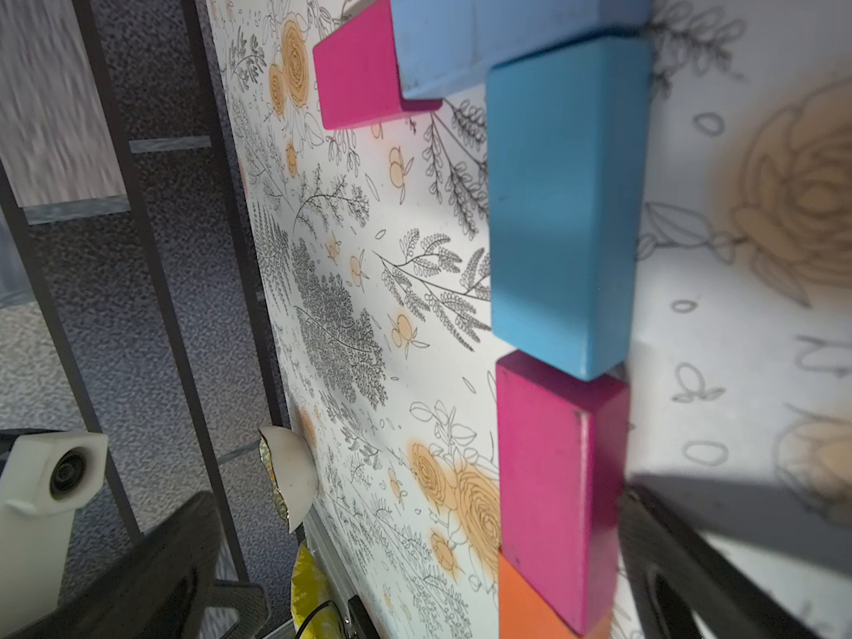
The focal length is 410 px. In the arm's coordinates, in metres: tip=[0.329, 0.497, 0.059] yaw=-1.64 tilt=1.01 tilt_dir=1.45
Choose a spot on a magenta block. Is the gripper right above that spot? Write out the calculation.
Magenta block: pixel (561, 415)
Where the gripper would land: (514, 455)
Offset right in the picture ≈ 0.012 m
Offset up in the picture ≈ 0.021 m
Picture right, in the arm's axes = (cos(yaw), sin(yaw)) = (cos(-1.64), sin(-1.64)) = (-0.069, -0.998)
Picture up, in the arm's axes = (-sin(yaw), cos(yaw)) = (0.998, -0.069)
Move = offset right · picture right + offset up · picture up = 0.012 · (-0.069, -0.998) + 0.021 · (0.998, -0.069) = (0.020, -0.013) m
New position = tip + move = (0.329, 0.497) + (0.020, -0.013) = (0.349, 0.484) m
Distance to move = √(0.020² + (-0.013)²) = 0.024 m
Lined up (within 0.02 m)? 0.024 ≥ 0.02, so no
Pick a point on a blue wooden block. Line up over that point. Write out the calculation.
Blue wooden block: pixel (568, 98)
Where the gripper would land: (514, 455)
Offset right in the picture ≈ 0.002 m
Offset up in the picture ≈ 0.083 m
Picture right, in the arm's axes = (cos(yaw), sin(yaw)) = (cos(-1.64), sin(-1.64)) = (-0.069, -0.998)
Picture up, in the arm's axes = (-sin(yaw), cos(yaw)) = (0.998, -0.069)
Move = offset right · picture right + offset up · picture up = 0.002 · (-0.069, -0.998) + 0.083 · (0.998, -0.069) = (0.083, -0.008) m
New position = tip + move = (0.329, 0.497) + (0.083, -0.008) = (0.412, 0.489) m
Distance to move = √(0.083² + (-0.008)²) = 0.083 m
Lined up before moving (within 0.02 m)? 0.083 ≥ 0.02, so no
